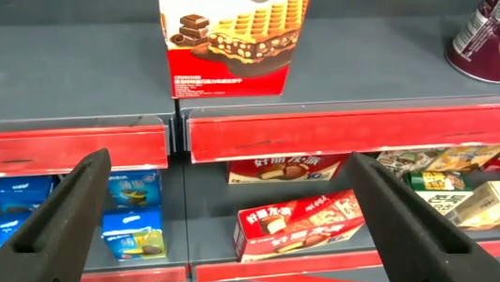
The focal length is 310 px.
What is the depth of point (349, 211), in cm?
52.9
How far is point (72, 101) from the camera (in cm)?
27.7
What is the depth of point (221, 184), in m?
0.67
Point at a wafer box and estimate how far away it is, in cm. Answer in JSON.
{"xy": [233, 47], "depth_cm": 22.2}
